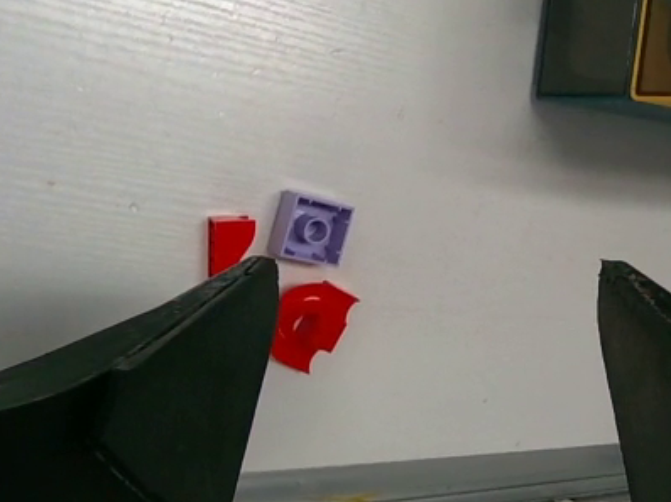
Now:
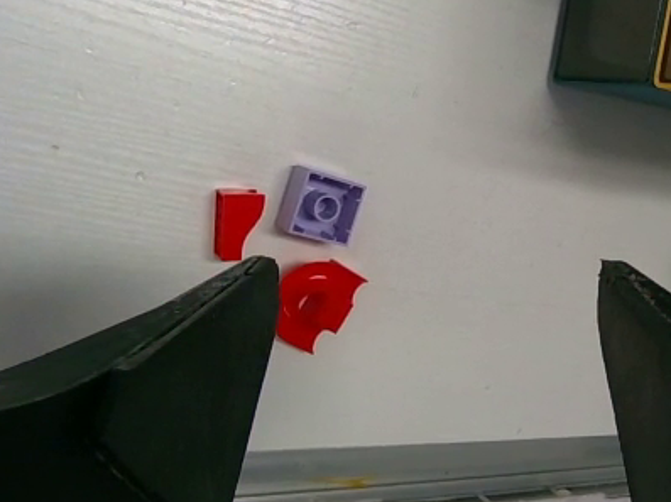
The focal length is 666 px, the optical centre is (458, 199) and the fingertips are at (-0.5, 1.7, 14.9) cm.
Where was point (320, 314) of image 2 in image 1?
[314, 334]
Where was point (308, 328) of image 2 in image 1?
[303, 349]
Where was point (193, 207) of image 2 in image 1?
[186, 235]
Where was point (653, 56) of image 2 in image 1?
[629, 70]
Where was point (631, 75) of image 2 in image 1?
[609, 89]
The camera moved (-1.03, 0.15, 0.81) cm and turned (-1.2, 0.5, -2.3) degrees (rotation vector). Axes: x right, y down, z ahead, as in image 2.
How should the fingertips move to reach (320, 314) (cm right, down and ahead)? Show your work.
Match in image 1: (314, 334)
Lens distortion: small
Corrected for the turn = (314, 334) rotated by (1.2, -0.5, 2.3) degrees = (303, 314)
Shift in x = 303 − 320 = -17 px
Pixels from centre = 303 − 458 = -155 px
Depth = (focal length × move right − pixels from centre × move ahead) ÷ shift = (666 × (-1.03) − (-155) × 0.81) ÷ (-17) = (-685.98 − (-125.55)) ÷ (-17) = -560.43 ÷ (-17) = 33.0 cm
Right of the camera = (x − centre x) × depth ÷ focal length = (320 − 458) × 33.0 ÷ 666 = -6.8 cm
Down from the camera = (y − centre y) × depth ÷ focal length = (314 − 199) × 33.0 ÷ 666 = 5.7 cm
Offset = (right, down, depth) − fingertips = (-6.8, 5.7, 33.0) − (-0.5, 1.7, 14.9) = (-6.3, 4.0, 18.1) cm
Would closing now pinch that exact spot? no
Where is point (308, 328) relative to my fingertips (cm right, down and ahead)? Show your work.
Match in image 1: (303, 349)
Lens distortion: small
Corrected for the turn = (303, 349) rotated by (1.2, -0.5, 2.3) degrees = (292, 328)
Shift in x = 292 − 308 = -16 px
Pixels from centre = 292 − 458 = -166 px
Depth = (focal length × move right − pixels from centre × move ahead) ÷ shift = (666 × (-1.03) − (-166) × 0.81) ÷ (-16) = (-685.98 − (-134.46)) ÷ (-16) = -551.52 ÷ (-16) = 34.5 cm
Right of the camera = (x − centre x) × depth ÷ focal length = (308 − 458) × 34.5 ÷ 666 = -7.8 cm
Down from the camera = (y − centre y) × depth ÷ focal length = (328 − 199) × 34.5 ÷ 666 = 6.7 cm
Offset = (right, down, depth) − fingertips = (-7.8, 6.7, 34.5) − (-0.5, 1.7, 14.9) = (-7.3, 5.0, 19.6) cm
Would closing now pinch that exact spot? no
